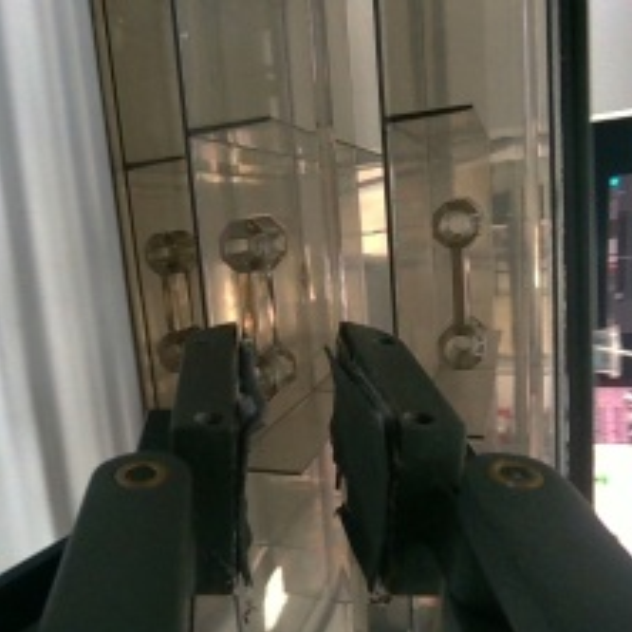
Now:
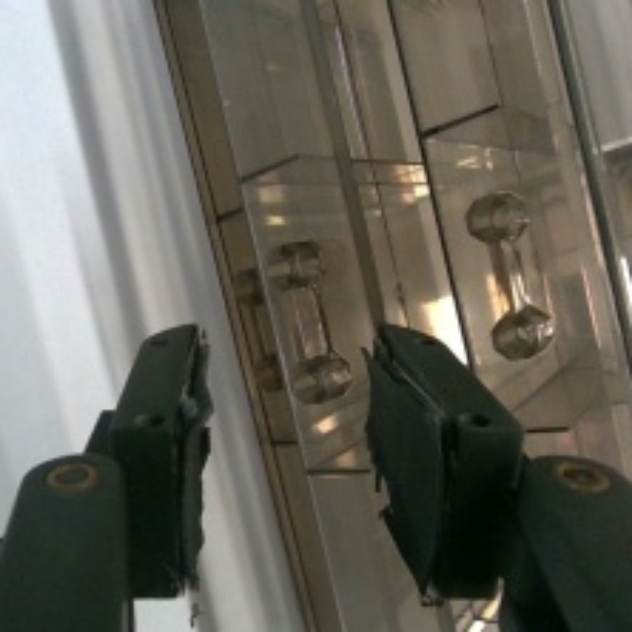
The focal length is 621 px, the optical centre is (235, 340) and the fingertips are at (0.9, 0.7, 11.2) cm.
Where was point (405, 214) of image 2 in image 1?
[349, 199]
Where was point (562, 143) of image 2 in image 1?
[529, 156]
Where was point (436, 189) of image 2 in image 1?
[392, 181]
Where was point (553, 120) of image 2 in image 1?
[526, 131]
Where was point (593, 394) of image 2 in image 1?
[519, 409]
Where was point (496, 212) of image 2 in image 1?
[459, 217]
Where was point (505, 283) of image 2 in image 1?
[458, 292]
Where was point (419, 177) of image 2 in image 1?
[370, 163]
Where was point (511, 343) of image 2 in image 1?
[452, 351]
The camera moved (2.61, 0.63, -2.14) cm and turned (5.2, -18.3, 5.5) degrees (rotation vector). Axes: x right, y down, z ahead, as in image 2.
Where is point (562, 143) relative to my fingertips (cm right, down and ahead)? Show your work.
Match in image 1: (529, 156)
Lens distortion: small
Without the rotation = (529, 156) rotated by (-5.2, 18.3, -5.5) degrees = (789, 137)
Disparity in x = 789 - 562 = 227 px
Pixels from centre = 789 - 235 = 554 px
Depth = (focal length · move right - pixels from centre · move ahead) / disparity = (621 · 2.61 - 554 · (-2.14)) / 227 = (1620.81 - (-1185.56)) / 227 = 2806.37 / 227 = 12.4 cm
Right of the camera = (x - centre x) · depth / focal length = (562 - 235) · 12.4 / 621 = 6.5 cm
Down from the camera = (y - centre y) · depth / focal length = (143 - 340) · 12.4 / 621 = -3.9 cm
From the fingertips = (right, down, depth) - fingertips = (6.5, -3.9, 12.4) - (0.9, 0.7, 11.2) = (5.6, -4.6, 1.2) cm
Would the fingertips close on that exact spot? no
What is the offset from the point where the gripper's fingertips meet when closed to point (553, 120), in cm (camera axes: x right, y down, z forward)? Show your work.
Match in image 1: (526, 131)
Lens distortion: small
Without the rotation = (526, 131) rotated by (-5.2, 18.3, -5.5) degrees = (780, 109)
Disparity in x = 780 - 553 = 227 px
Pixels from centre = 780 - 235 = 545 px
Depth = (focal length · move right - pixels from centre · move ahead) / disparity = (621 · 2.61 - 545 · (-2.14)) / 227 = (1620.81 - (-1166.3)) / 227 = 2787.11 / 227 = 12.3 cm
Right of the camera = (x - centre x) · depth / focal length = (553 - 235) · 12.3 / 621 = 6.3 cm
Down from the camera = (y - centre y) · depth / focal length = (120 - 340) · 12.3 / 621 = -4.4 cm
From the fingertips = (right, down, depth) - fingertips = (6.3, -4.4, 12.3) - (0.9, 0.7, 11.2) = (5.4, -5.1, 1.1) cm
Would the fingertips close on that exact spot? no
